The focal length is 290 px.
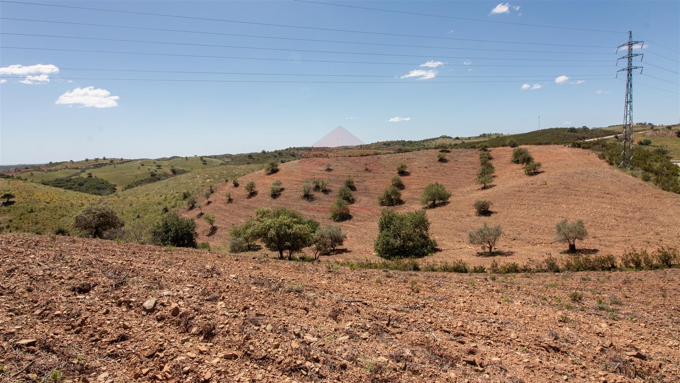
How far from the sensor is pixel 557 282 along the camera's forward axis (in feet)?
33.8

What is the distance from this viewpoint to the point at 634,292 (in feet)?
29.2

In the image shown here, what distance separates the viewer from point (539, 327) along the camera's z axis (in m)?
6.05

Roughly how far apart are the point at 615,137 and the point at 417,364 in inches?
3349

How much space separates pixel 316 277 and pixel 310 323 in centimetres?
337

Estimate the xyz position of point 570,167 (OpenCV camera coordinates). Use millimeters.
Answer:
(26171, -2675, 32844)

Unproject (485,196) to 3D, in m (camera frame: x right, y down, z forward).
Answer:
(15.69, 0.56, 31.28)

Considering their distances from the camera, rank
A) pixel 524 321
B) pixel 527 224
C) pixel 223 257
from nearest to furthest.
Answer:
pixel 524 321 < pixel 223 257 < pixel 527 224

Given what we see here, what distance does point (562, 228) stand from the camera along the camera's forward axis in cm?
1716

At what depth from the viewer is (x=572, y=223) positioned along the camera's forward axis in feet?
56.5

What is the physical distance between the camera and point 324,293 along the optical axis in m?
7.22

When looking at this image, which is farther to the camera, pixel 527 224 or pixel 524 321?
pixel 527 224

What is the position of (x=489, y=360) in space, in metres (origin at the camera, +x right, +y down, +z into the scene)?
(2.49, 2.81, 4.83)

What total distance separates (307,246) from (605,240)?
60.9 ft

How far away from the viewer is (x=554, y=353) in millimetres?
5176

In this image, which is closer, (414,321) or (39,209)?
(414,321)

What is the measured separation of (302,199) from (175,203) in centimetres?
1801

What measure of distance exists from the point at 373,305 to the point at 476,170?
41209 millimetres

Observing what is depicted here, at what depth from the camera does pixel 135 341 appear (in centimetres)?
432

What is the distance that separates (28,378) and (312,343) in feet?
11.5

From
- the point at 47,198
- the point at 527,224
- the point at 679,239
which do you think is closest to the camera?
the point at 679,239

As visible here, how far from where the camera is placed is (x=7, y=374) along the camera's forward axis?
343cm

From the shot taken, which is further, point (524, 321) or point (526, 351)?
point (524, 321)
